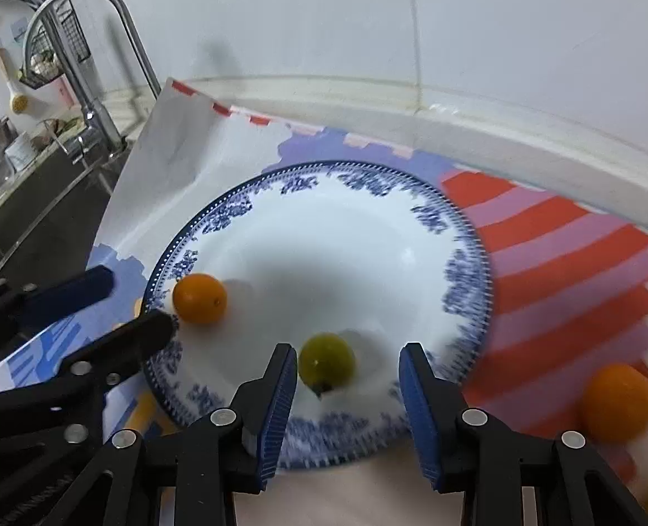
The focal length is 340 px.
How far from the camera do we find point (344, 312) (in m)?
0.187

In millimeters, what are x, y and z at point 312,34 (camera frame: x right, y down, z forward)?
(-13, -194, 244)

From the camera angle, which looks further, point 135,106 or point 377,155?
point 135,106

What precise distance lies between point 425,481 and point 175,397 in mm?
133

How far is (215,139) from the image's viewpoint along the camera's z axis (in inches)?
12.66

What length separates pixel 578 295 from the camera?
0.161 m

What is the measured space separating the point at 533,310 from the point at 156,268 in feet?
0.805

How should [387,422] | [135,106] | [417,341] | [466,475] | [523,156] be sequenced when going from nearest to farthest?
[466,475] → [387,422] → [417,341] → [523,156] → [135,106]

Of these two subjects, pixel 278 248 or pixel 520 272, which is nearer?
pixel 520 272

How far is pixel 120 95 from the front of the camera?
1.690ft

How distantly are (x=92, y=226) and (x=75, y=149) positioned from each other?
13.8 cm

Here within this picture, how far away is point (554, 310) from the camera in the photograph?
0.161m

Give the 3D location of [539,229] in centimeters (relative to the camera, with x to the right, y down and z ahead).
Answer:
(14.2, -2.2, 19.3)

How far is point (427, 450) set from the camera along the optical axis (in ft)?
0.247

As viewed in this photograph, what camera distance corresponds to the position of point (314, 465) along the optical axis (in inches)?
5.11

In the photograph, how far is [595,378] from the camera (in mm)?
112

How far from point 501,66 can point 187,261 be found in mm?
255

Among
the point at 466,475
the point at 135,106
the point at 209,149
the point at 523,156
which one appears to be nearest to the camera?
the point at 466,475

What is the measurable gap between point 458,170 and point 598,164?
0.107 meters

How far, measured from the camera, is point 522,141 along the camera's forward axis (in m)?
0.197

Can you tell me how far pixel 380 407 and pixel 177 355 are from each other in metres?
0.119

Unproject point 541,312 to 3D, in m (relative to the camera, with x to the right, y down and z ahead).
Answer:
(0.121, 0.028, 0.162)

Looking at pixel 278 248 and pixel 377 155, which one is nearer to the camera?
pixel 278 248
